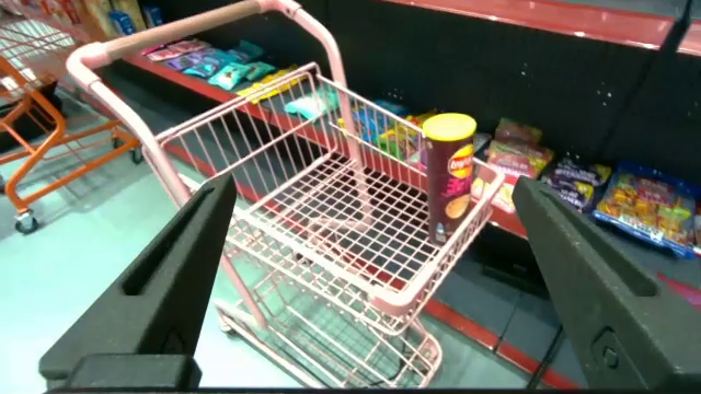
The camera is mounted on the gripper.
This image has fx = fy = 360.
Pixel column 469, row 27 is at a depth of 35in.
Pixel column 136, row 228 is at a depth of 58in.
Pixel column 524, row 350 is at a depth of 39in.
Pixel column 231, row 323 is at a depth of 41in.
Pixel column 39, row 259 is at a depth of 55in.
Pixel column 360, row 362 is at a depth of 40in.
